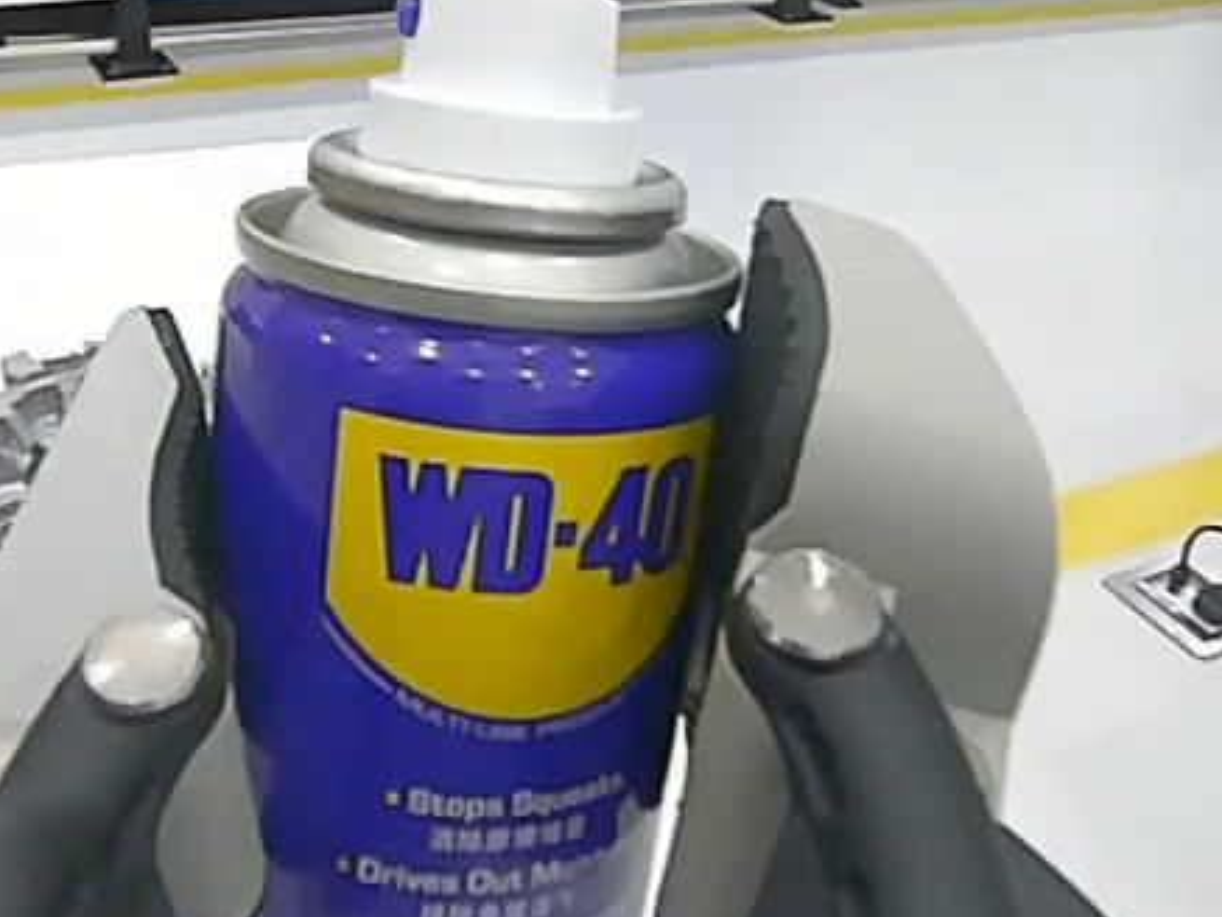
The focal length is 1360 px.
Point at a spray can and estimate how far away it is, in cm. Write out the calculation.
Location: (473, 334)
Opposite edges: (221, 547), (686, 617)
Size in pixels = sqrt((686 - 221)^2 + (617 - 547)^2) = 470 px
Real size: about 3.5 cm
Depth = focal length * real size / size in pixels = 1360 * 3.5 / 470 = 10.1 cm
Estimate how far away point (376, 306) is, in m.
0.096
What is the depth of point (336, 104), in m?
2.082
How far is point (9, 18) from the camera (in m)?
2.309
